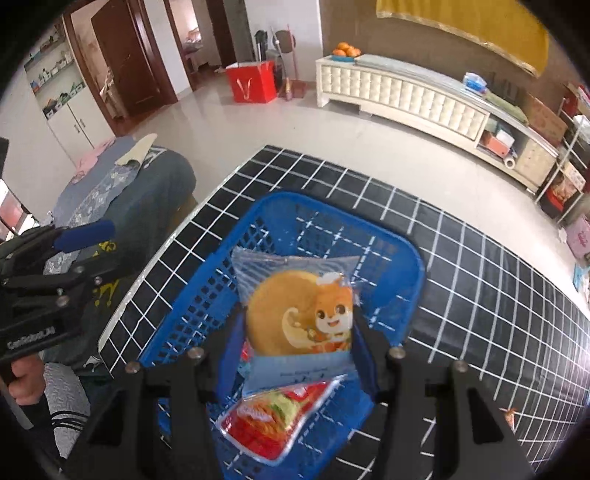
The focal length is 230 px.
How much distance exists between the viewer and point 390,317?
19.5 cm

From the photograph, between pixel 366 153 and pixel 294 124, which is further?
pixel 294 124

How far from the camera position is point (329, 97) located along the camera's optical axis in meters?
1.323

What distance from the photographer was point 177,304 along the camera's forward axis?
0.179 m

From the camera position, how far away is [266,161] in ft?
1.500

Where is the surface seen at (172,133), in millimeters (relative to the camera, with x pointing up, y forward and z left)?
(1016, 1541, 1065)

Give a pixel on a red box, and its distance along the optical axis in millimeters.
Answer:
(253, 83), 1392 millimeters

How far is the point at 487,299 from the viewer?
0.868ft

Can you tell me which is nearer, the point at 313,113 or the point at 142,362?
the point at 142,362

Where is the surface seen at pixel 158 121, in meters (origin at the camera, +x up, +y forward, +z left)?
(1.393, 1.792, 1.471)

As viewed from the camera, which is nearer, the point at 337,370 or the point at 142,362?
the point at 337,370

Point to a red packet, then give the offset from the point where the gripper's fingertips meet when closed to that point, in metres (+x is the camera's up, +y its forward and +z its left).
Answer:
[273, 421], offset (-0.124, 0.040, 0.023)

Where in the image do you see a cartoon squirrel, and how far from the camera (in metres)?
(295,310), 0.105 metres

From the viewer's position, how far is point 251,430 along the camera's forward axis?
6.38 inches

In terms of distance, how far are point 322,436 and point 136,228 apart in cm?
64.1

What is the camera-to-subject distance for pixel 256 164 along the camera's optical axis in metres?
0.457

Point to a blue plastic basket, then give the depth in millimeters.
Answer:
(402,251), 192 millimeters

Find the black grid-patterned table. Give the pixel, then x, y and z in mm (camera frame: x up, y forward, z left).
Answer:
(479, 295), at (-71, 270, -296)

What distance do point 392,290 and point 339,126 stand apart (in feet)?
4.434

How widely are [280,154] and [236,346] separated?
0.456 metres

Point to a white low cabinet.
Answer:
[406, 92]

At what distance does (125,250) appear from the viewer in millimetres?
110

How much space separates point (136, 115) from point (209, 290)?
342.4 cm
